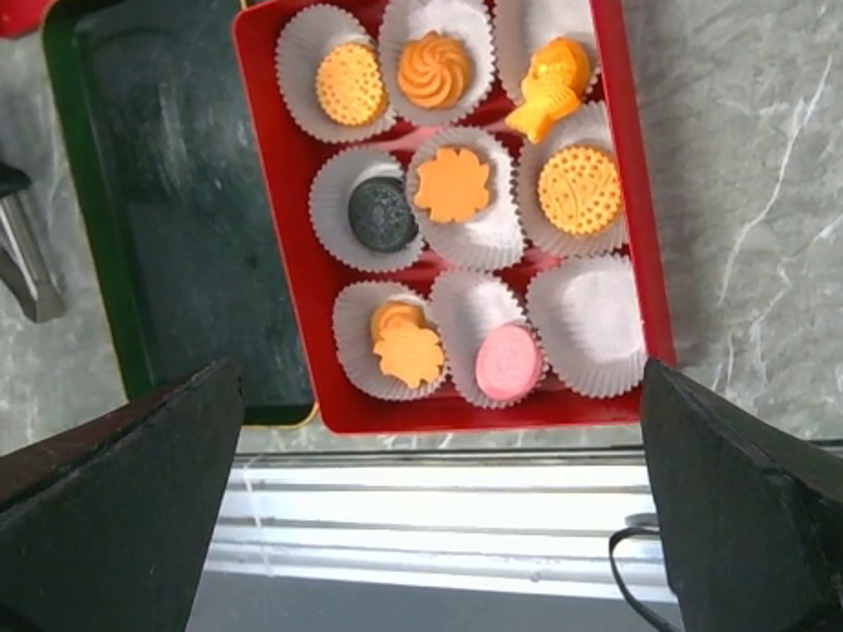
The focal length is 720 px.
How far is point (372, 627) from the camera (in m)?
0.522
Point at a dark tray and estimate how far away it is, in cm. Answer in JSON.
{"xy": [149, 94], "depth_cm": 50.1}
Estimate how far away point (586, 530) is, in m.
0.441
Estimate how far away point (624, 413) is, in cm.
36.3
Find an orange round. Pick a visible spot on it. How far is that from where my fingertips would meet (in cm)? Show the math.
Where the fingertips would meet: at (436, 379), depth ≈ 14.9 cm
Orange round: at (580, 189), depth ≈ 38.4 cm
Ahead = object depth − fingertip depth = 38.4 − 14.9 = 23.5 cm
Right of the fingertips ≈ 6.8 cm
Down from the fingertips ≈ -7.2 cm
Straight-line distance = √(ahead² + right² + down²) = √(23.5² + 6.8² + (-7.2)²) = 25.5 cm
